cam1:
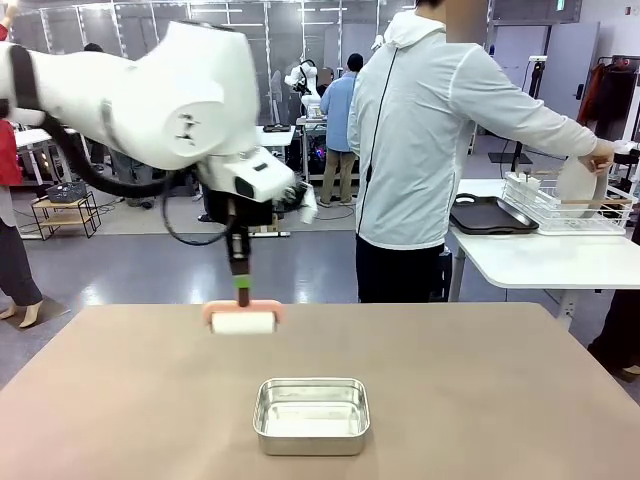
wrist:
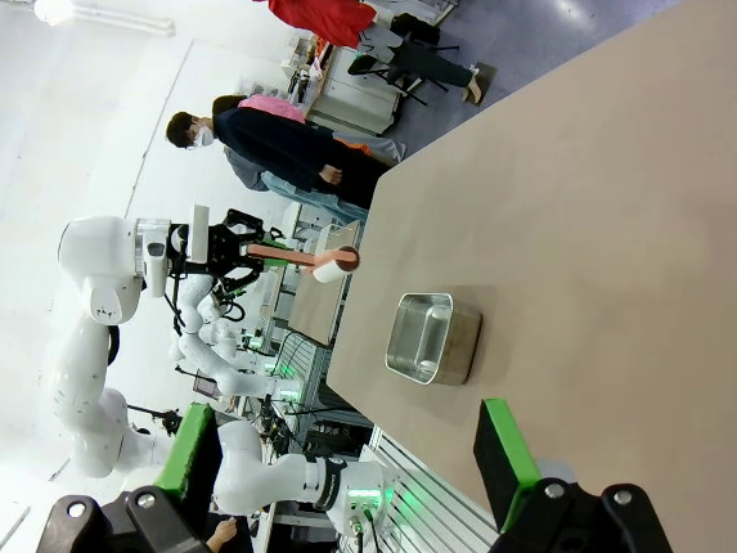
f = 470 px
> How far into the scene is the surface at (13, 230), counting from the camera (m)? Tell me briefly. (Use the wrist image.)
Roughly 3.22 m from the viewpoint.
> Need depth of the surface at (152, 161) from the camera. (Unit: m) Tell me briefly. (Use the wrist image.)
3.71 m.
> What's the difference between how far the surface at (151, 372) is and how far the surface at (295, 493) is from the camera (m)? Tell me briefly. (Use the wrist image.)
Something like 2.81 m.
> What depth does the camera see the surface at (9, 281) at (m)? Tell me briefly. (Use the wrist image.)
3.23 m.
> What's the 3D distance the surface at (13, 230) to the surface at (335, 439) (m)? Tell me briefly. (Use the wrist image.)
About 3.27 m.
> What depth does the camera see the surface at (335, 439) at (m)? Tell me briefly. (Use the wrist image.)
2.46 m from the camera.
